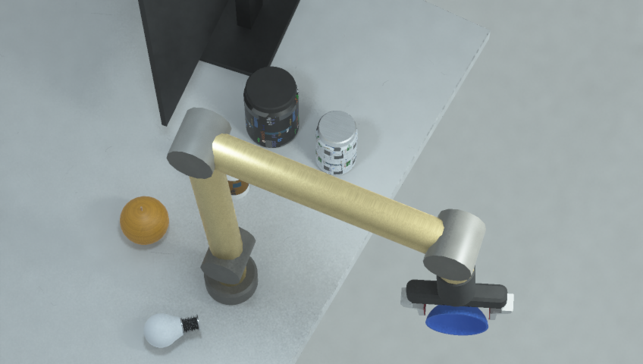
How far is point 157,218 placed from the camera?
6.486 ft

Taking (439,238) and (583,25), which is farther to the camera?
(583,25)

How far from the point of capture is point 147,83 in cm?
216.3

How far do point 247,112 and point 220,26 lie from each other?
9.03 inches

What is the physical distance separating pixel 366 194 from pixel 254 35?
2.197 ft

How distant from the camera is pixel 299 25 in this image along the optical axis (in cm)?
222.0

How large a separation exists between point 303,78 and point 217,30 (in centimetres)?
17.0

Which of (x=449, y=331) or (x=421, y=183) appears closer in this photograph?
(x=449, y=331)

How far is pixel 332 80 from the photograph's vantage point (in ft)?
7.12

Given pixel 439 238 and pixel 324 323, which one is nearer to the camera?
pixel 439 238

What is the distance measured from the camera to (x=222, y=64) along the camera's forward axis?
7.121 ft

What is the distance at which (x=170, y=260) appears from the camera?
201.2 cm

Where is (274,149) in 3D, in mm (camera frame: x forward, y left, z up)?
(2106, 76, 52)

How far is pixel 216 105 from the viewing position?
2.14 m

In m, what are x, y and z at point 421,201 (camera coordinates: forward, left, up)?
(3.012, -0.230, -0.044)

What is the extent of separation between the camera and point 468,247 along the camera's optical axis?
158.0cm

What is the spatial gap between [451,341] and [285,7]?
0.96m
